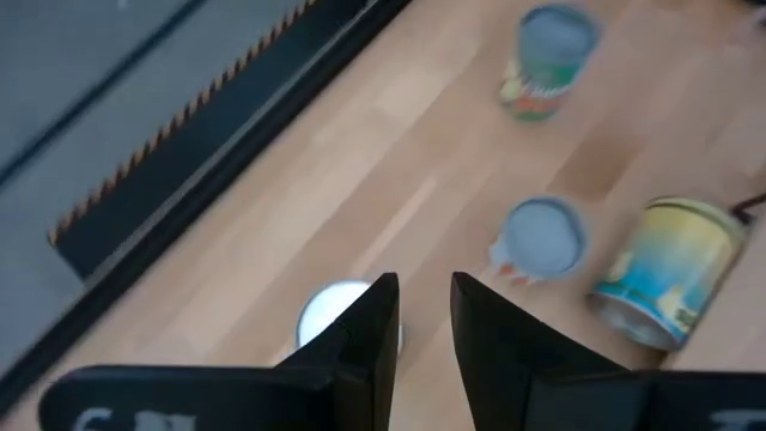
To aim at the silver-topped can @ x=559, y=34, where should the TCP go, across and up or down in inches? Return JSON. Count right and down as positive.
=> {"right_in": 5.2, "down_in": -3.6}
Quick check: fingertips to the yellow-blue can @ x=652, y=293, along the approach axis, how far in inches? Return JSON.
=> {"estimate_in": 5.5}
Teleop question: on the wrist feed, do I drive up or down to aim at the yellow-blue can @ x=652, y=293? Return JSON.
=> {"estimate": "down"}
